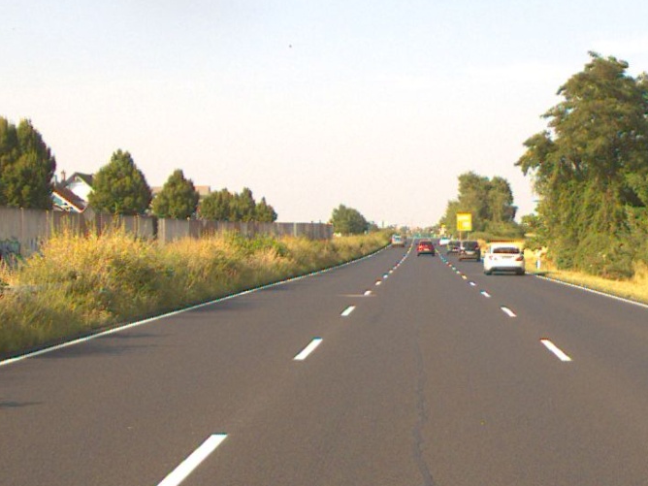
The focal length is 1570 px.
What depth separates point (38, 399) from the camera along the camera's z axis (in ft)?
49.5

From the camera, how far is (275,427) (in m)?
12.9

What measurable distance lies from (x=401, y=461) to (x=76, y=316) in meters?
15.1

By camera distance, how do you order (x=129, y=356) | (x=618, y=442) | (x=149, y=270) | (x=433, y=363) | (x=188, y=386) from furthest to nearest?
(x=149, y=270), (x=129, y=356), (x=433, y=363), (x=188, y=386), (x=618, y=442)

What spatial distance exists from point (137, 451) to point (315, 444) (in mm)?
1308

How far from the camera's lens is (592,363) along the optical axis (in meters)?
19.6

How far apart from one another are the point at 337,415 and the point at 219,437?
1940mm

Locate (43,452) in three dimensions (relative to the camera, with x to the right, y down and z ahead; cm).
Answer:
(-204, 145, 1161)

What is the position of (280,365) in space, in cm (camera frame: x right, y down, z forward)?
(-52, 142, 1925)

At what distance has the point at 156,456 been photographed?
36.9 ft

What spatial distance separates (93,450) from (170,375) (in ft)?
20.1

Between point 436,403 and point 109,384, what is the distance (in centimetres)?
394

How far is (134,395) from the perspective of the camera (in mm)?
15719

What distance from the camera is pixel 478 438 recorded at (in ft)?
39.0

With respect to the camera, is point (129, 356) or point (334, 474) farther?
point (129, 356)

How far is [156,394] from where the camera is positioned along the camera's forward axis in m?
15.8

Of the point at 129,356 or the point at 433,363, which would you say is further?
the point at 129,356

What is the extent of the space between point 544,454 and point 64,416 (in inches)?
179

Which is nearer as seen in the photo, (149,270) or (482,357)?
(482,357)

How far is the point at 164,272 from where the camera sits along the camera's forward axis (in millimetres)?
39175

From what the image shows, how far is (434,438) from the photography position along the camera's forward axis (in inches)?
478

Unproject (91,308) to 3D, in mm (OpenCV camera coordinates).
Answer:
(-4234, 1156, 29161)

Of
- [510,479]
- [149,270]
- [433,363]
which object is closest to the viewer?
[510,479]
